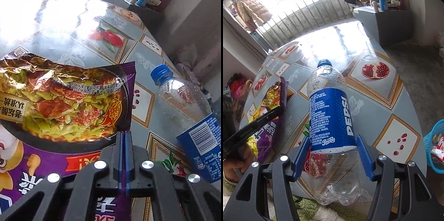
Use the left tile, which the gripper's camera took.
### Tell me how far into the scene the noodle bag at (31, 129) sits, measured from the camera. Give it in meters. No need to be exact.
0.12 meters

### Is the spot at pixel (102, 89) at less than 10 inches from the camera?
Yes

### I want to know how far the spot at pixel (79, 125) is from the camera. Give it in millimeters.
132 millimeters

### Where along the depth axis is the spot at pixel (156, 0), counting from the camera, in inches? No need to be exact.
38 inches

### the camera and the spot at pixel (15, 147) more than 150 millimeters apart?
No

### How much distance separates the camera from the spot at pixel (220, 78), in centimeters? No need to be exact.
133 centimeters

